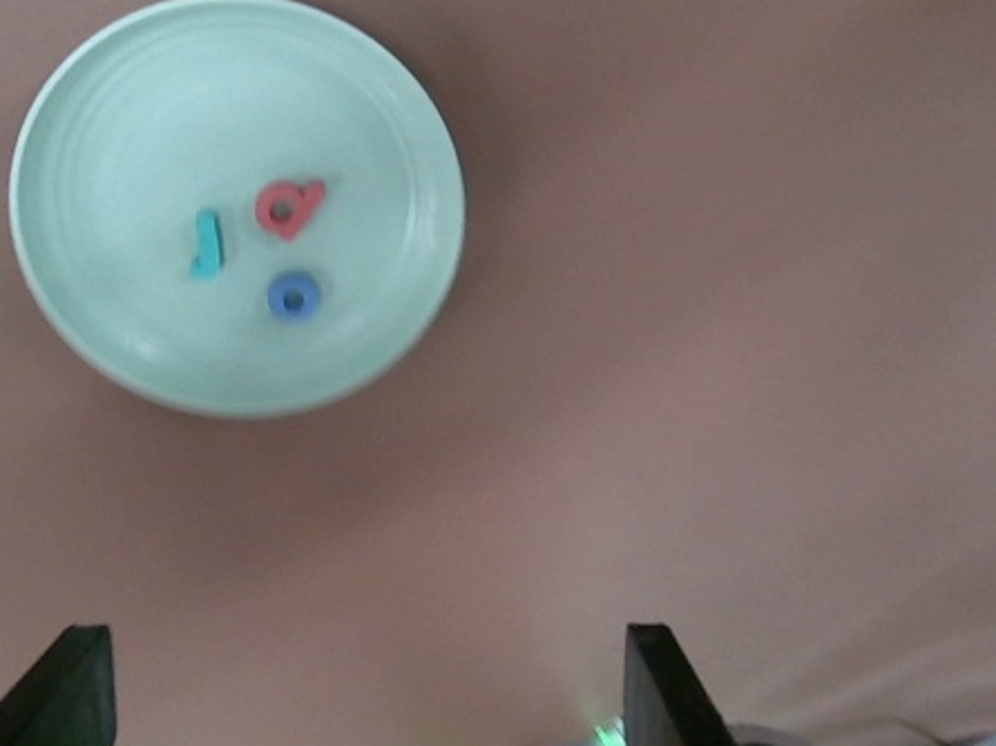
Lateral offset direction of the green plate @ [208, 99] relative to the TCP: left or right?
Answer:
Left
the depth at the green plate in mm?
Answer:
About 381 mm
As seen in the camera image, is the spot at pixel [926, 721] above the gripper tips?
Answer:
No
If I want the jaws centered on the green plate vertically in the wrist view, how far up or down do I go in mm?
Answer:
Up 138 mm
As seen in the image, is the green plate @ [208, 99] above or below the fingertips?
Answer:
Above
